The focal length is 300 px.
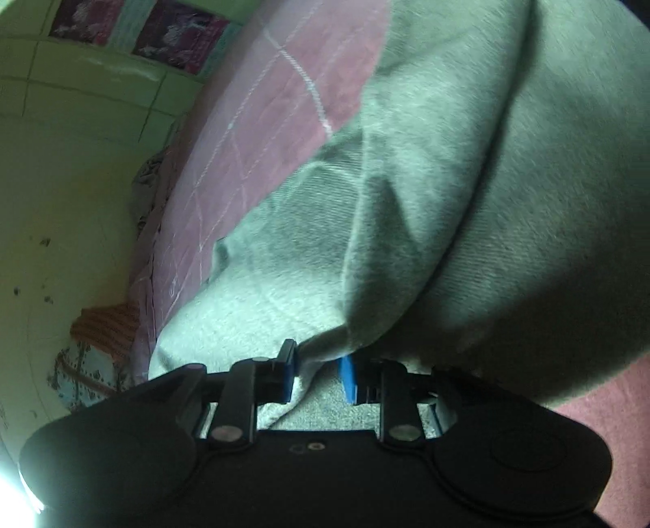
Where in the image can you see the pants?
(466, 182)

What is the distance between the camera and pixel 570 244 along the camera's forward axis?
0.251 ft

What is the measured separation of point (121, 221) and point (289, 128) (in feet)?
4.390

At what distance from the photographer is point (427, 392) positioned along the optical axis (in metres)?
0.081

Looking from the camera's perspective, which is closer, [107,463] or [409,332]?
[107,463]

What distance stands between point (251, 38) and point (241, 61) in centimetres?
6.2

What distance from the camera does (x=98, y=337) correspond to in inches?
26.90

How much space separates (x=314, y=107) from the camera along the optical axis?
214 mm

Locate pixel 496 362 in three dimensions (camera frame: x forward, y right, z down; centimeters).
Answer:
(8.7, 6.0, 2.9)

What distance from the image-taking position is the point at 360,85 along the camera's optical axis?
175mm

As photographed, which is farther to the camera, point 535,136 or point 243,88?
point 243,88

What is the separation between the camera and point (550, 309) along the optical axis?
0.263 ft

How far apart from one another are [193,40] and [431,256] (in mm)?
1886

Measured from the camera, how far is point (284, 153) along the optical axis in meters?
0.237

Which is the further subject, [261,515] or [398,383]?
[398,383]

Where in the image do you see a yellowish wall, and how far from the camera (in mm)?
(73, 182), 1087 mm

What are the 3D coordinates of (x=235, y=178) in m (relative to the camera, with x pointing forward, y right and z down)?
(0.325, -0.098, -0.112)

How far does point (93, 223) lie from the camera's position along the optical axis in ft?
3.532

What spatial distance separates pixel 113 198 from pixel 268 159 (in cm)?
142.4
